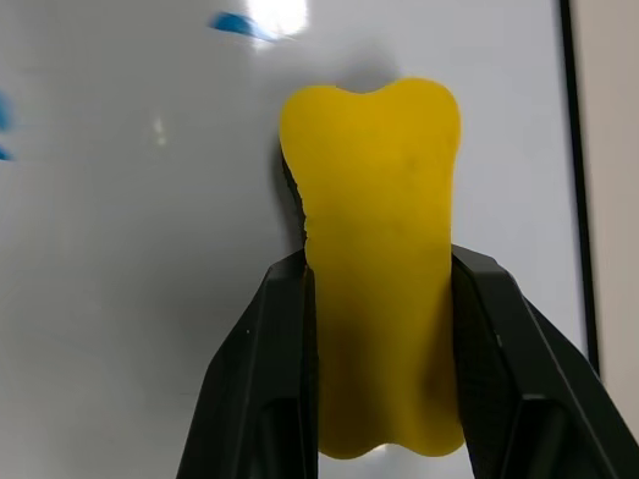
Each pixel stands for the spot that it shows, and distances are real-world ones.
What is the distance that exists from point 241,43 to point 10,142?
49 millimetres

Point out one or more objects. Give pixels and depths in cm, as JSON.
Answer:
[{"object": "short blue stroke", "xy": [243, 25], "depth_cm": 9.6}, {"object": "eraser", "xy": [375, 297], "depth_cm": 8.4}]

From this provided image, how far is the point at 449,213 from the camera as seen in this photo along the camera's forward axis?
0.086 m

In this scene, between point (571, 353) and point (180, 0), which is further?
point (180, 0)

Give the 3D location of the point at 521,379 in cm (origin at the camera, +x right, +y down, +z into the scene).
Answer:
(2.7, 1.8, 6.3)

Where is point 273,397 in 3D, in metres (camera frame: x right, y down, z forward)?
(-0.006, 0.020, 0.062)

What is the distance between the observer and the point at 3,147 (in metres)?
0.092

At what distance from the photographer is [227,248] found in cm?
10.3

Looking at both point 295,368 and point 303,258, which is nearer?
point 295,368

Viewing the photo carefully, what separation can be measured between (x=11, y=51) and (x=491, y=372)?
101 mm

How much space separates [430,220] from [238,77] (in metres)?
0.049

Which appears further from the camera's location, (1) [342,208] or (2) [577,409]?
(1) [342,208]

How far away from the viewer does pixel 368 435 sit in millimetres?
87

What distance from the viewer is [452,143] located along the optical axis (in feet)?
0.281

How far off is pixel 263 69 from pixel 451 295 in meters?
0.059

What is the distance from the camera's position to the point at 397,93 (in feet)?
0.280

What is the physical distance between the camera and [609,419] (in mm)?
60

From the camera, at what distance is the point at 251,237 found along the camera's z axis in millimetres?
104
